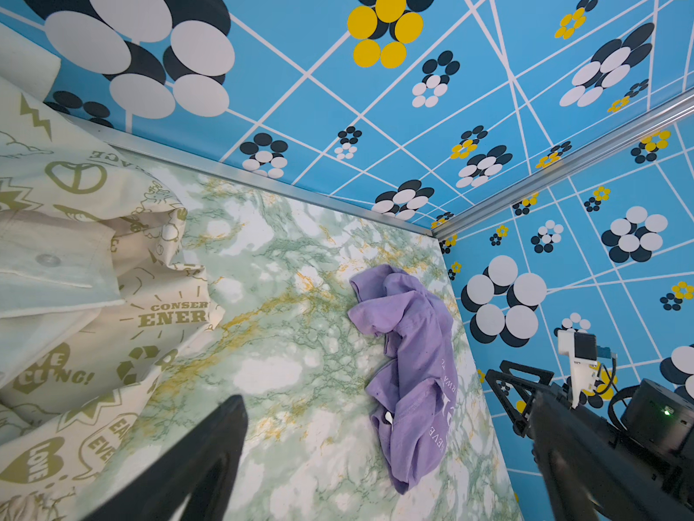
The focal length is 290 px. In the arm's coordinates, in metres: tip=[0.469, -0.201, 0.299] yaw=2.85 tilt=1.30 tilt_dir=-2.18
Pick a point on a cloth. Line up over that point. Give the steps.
Cloth: pixel (400, 310)
Spot straight below the gripper: (128, 466)
Gap right in the image: about 0.282 m
Gap up in the image: about 0.213 m
Image right, in the arm's axes = (cos(yaw), sin(yaw)) = (cos(2.85), sin(2.85)) = (-0.958, 0.287)
Image up, in the arm's axes = (-sin(yaw), cos(yaw)) = (-0.287, -0.958)
Move = gap right * image right + gap up * image up = 0.282 * (-0.958, 0.287) + 0.213 * (-0.287, -0.958) = (-0.331, -0.123) m
New position = tip + move = (0.469, -0.201) + (-0.331, -0.123) = (0.138, -0.324) m
Distance to move = sqrt((-0.331)^2 + (-0.123)^2) = 0.353 m
Lined up to begin with (within 0.02 m)? 0.353 >= 0.02, so no
